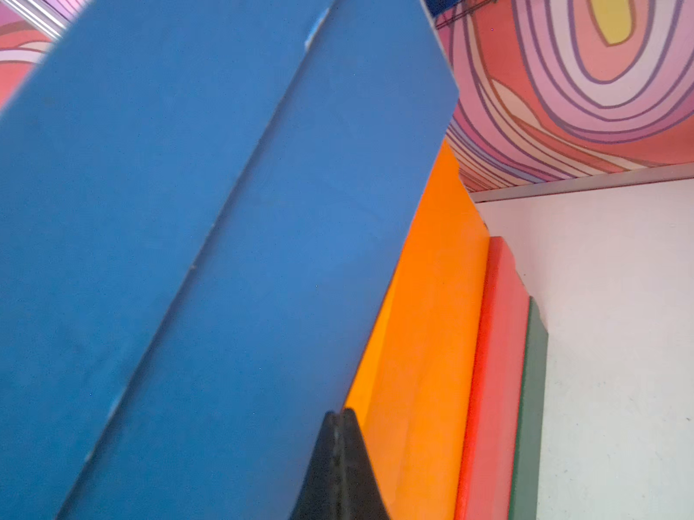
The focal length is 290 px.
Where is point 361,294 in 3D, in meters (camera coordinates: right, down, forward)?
(0.006, 0.012, 0.114)

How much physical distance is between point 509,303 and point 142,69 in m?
0.27

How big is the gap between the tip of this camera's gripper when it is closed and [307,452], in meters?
0.02

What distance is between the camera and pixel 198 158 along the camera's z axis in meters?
0.07

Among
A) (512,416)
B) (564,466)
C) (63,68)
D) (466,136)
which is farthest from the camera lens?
(466,136)

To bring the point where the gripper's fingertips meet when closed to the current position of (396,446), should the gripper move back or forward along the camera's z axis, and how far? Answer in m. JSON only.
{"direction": "forward", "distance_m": 0.042}

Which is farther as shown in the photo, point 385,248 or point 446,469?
point 446,469

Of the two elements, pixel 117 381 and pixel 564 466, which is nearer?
pixel 117 381

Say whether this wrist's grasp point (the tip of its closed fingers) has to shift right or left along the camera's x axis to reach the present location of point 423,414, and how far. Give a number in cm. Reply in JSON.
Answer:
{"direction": "right", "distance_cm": 4.1}

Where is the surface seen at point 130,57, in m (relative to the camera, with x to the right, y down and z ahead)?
(-0.046, -0.040, 0.062)

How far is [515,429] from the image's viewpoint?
0.27 meters

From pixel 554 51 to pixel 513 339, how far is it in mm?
310

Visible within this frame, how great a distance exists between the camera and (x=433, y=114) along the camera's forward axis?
138mm

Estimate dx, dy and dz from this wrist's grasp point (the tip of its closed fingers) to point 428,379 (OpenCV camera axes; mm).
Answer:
(45, 11, 66)

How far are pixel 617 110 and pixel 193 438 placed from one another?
1.695 feet

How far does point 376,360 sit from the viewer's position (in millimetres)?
126

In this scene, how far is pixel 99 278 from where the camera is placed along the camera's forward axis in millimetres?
61

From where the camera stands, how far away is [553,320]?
393 mm

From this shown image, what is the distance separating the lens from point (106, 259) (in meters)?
0.06

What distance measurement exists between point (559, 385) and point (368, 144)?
399 millimetres

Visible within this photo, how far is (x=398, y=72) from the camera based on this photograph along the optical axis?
0.394ft

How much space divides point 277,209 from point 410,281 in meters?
0.08

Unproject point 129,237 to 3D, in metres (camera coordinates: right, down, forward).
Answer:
(-0.048, -0.005, 0.063)

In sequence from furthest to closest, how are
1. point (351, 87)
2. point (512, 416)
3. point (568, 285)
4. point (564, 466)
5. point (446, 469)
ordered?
point (568, 285) > point (564, 466) > point (512, 416) > point (446, 469) > point (351, 87)

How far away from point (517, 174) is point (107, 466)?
1.888 ft

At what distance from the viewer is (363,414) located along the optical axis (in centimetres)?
12.0

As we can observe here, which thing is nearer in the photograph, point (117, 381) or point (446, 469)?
point (117, 381)
